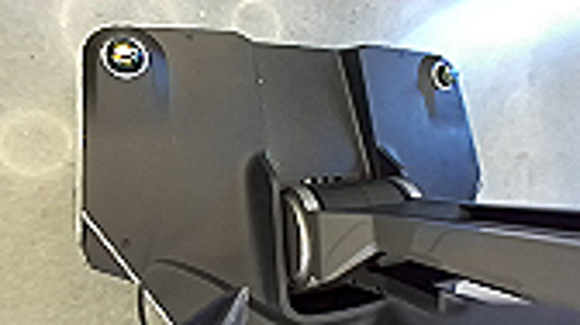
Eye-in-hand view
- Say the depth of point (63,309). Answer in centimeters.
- Estimated at 63.2 centimeters.
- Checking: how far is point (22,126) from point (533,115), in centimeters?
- Around 152.2 centimeters.
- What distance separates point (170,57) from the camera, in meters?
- The camera is 0.430 meters from point (170,57).
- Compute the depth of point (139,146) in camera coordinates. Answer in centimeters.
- Roughly 39.9 centimeters from the viewpoint.
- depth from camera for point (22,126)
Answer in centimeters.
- That's 62.2 centimeters.
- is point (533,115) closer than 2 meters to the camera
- yes
